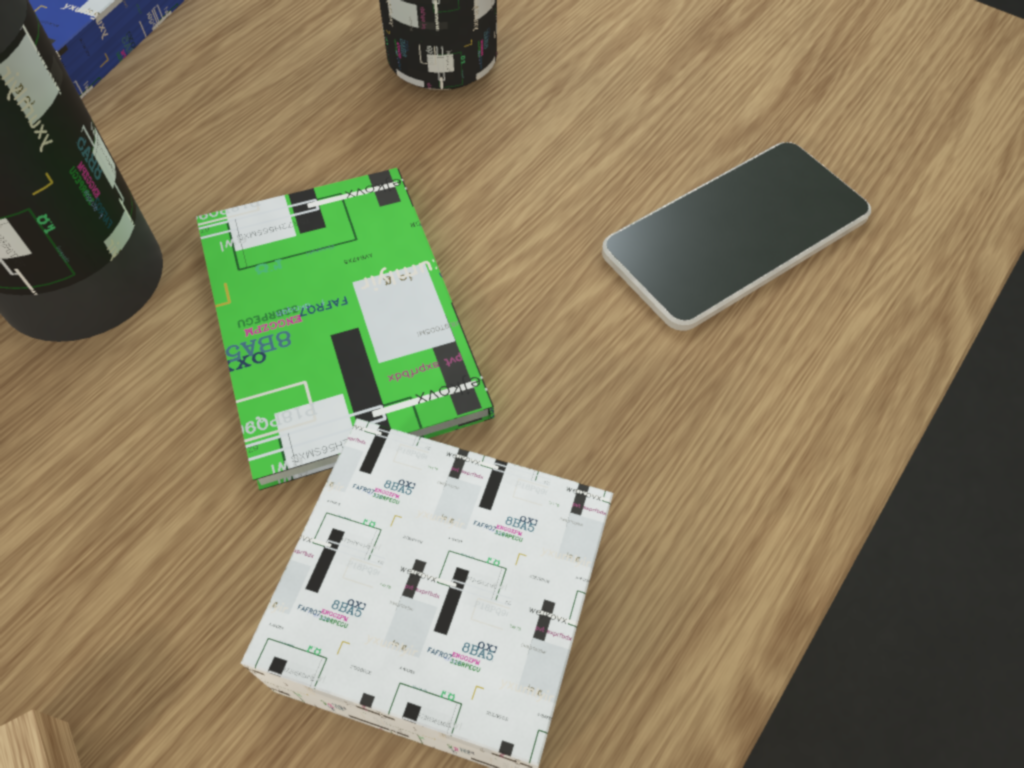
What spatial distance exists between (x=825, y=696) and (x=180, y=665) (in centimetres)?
81.2

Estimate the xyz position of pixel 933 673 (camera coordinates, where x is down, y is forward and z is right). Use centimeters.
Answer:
(33.6, 95.8, 48.9)

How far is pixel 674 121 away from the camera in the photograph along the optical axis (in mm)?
525

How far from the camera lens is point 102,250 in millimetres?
402

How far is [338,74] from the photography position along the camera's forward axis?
0.55 m

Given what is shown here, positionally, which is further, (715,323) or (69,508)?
(715,323)

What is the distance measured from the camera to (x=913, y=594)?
1006 millimetres

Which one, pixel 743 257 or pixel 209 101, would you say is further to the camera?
pixel 209 101

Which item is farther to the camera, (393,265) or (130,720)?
(393,265)

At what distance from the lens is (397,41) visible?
511 millimetres

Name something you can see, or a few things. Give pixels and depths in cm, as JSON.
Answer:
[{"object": "phone", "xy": [734, 234], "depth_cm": 46.6}]

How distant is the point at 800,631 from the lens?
358 millimetres

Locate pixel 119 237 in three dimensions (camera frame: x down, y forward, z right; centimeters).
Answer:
(-7.3, 41.0, -19.5)

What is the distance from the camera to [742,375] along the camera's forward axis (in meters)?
0.43

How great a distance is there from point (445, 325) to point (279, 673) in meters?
0.19

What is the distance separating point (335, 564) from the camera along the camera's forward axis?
31.7 cm

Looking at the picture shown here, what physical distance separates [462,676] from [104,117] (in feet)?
1.41

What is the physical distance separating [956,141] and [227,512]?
1.583 ft
